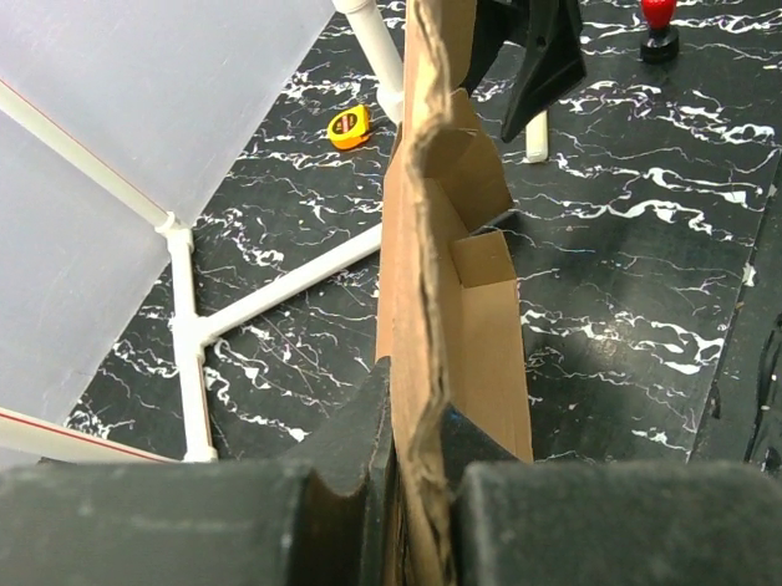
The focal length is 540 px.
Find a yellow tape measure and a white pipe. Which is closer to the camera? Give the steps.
Yellow tape measure: pixel (350, 125), depth ~ 73.9 cm
White pipe: pixel (384, 61), depth ~ 44.6 cm
Comparison: 44.6 < 73.9
Closer: white pipe
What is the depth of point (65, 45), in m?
0.62
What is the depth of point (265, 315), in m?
0.66
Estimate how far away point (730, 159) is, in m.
0.52
